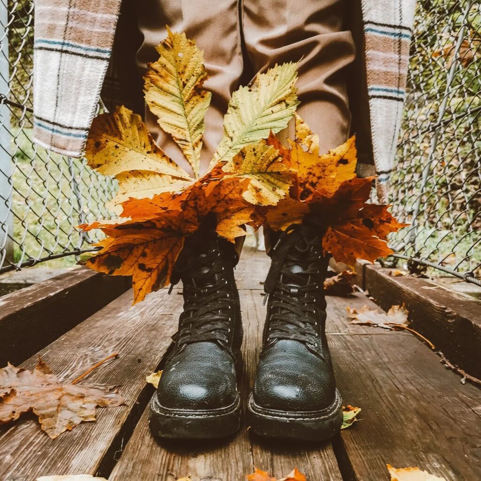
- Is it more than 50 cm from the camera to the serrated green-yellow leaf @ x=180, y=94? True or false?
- True
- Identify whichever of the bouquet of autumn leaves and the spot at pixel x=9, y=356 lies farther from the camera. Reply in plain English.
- It would be the spot at pixel x=9, y=356.
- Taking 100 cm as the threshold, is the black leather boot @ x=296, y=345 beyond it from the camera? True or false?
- False
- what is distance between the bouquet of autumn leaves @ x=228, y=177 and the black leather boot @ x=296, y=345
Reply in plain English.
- Around 21.7 cm, point to point.
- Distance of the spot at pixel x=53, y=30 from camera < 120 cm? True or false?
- True
